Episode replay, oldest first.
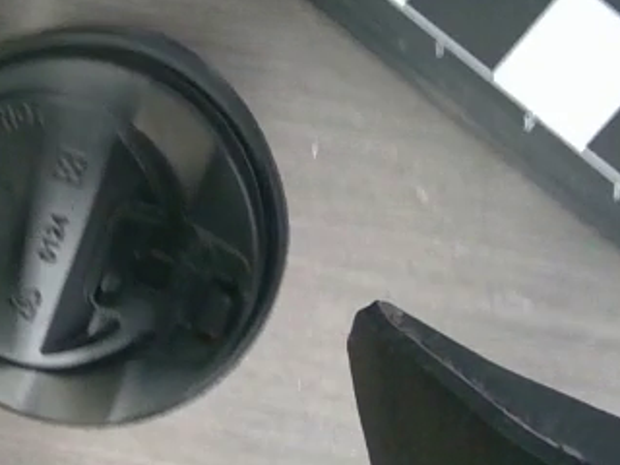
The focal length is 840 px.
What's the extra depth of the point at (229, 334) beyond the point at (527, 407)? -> 78 millimetres
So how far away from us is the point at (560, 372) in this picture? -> 320 millimetres
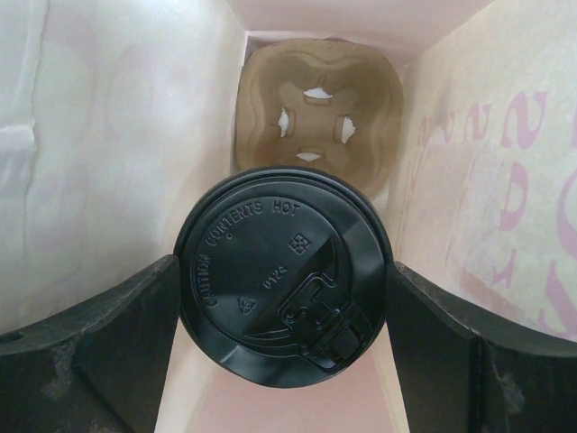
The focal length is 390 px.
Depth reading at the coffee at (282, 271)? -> 137 millimetres
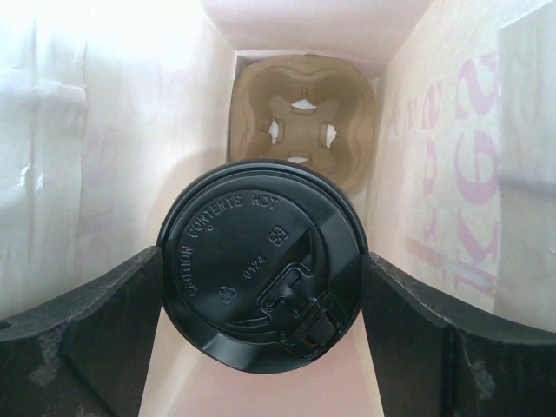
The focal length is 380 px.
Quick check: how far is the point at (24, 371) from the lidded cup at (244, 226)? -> 87 millimetres
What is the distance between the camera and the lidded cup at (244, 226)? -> 140 millimetres
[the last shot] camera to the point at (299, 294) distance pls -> 141 millimetres
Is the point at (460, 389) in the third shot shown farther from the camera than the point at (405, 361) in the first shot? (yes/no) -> no
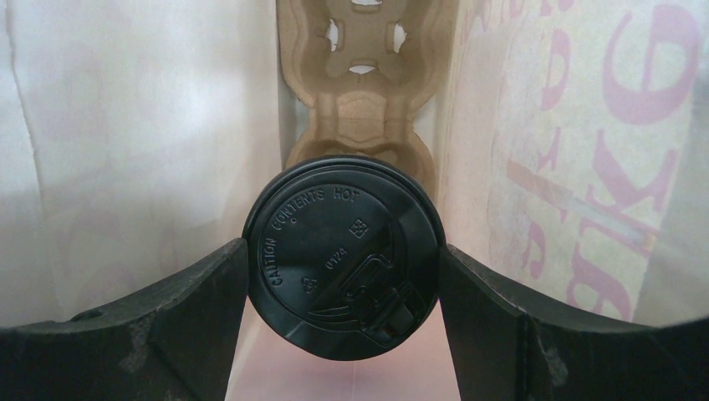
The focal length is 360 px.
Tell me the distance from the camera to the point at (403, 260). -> 137 millimetres
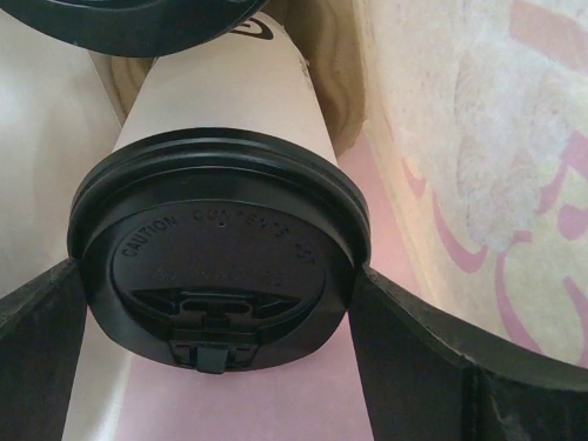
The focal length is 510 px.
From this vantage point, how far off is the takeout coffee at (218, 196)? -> 116 millimetres
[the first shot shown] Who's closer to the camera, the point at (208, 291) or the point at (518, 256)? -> the point at (208, 291)
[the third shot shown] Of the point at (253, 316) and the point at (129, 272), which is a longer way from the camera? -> the point at (253, 316)
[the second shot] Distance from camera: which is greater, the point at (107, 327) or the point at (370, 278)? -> the point at (370, 278)
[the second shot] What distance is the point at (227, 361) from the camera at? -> 141 millimetres
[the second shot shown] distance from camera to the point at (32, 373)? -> 60 millimetres
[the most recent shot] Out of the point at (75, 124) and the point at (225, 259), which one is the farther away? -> the point at (75, 124)
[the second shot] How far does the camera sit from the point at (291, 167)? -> 135 millimetres
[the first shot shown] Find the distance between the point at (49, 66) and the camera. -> 166 millimetres
